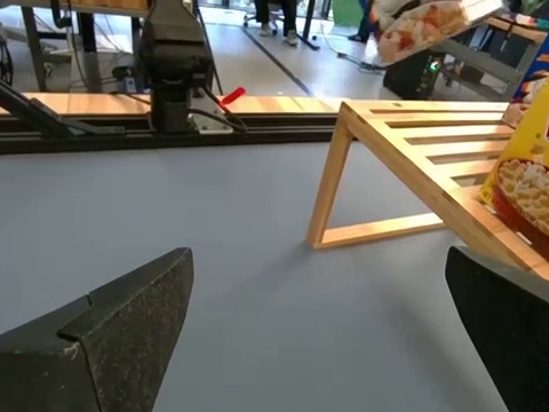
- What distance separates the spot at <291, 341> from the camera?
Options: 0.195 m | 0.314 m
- 0.314 m
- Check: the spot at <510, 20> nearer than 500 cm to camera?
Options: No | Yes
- Yes
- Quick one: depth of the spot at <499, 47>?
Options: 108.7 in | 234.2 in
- 108.7 in
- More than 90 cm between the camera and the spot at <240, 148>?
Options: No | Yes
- No
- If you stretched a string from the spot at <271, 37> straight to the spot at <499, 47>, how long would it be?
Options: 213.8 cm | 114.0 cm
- 213.8 cm
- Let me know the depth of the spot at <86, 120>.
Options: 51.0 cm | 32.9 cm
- 51.0 cm
